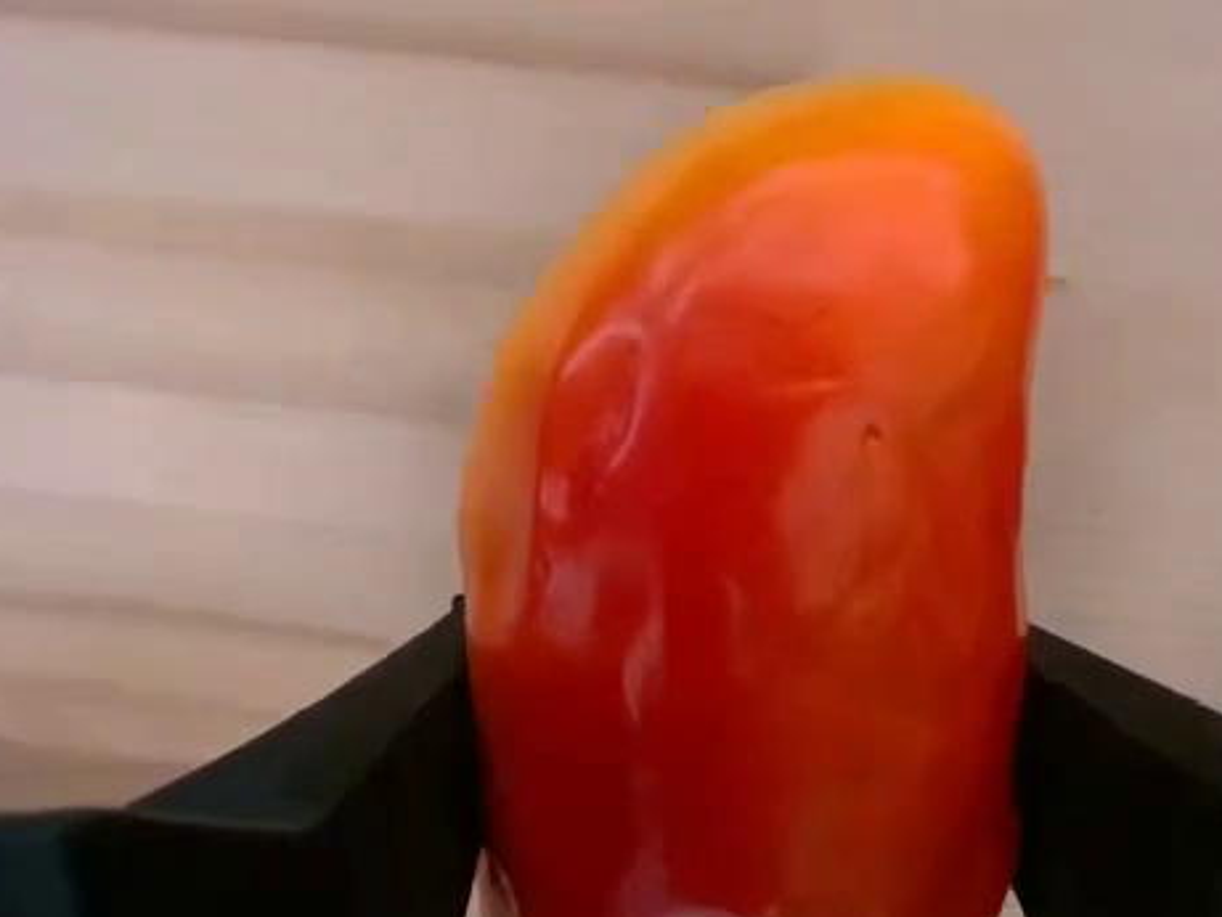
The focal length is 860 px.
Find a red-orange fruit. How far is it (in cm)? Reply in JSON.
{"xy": [759, 531], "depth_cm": 7.1}
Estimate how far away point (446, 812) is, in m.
0.078
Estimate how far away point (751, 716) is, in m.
0.072
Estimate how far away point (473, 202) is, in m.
0.126
